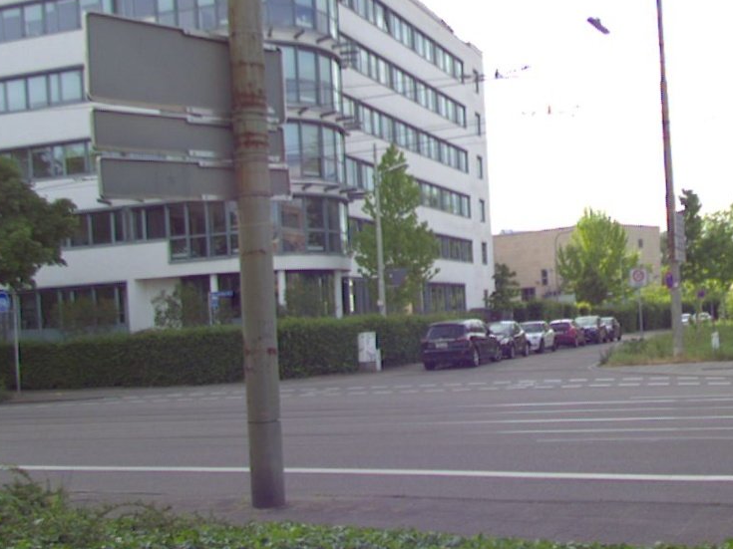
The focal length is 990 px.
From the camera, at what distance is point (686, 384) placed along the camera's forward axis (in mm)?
23154

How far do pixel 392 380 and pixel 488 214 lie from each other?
44224 mm

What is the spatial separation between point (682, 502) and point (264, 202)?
4.76m

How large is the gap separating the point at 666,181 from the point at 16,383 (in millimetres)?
21109

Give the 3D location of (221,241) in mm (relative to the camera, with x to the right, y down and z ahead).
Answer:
(-5915, -1296, 42563)

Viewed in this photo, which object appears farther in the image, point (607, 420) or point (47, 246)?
point (47, 246)

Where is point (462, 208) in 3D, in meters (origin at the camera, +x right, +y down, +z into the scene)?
(6.80, -4.45, 69.19)

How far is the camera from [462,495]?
33.2 ft

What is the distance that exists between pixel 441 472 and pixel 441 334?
71.9 ft

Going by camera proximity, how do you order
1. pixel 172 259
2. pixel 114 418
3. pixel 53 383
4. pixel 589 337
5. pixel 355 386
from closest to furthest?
pixel 114 418 → pixel 355 386 → pixel 53 383 → pixel 172 259 → pixel 589 337

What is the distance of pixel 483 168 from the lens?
7408 cm

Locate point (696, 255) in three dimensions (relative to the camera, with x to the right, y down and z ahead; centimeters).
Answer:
(1298, -75, 3803)

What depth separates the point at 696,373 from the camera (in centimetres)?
2641

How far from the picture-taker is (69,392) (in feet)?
116

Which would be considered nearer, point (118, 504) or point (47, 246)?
point (118, 504)

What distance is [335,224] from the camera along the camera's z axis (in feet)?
144

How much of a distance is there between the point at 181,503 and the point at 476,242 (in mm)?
62063

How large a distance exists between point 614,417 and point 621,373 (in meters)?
12.6

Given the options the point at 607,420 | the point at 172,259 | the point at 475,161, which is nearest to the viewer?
the point at 607,420

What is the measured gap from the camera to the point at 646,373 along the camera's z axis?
1086 inches

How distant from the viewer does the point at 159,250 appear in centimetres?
4339

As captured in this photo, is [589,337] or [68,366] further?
[589,337]

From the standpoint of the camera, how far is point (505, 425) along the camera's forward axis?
16.0 m
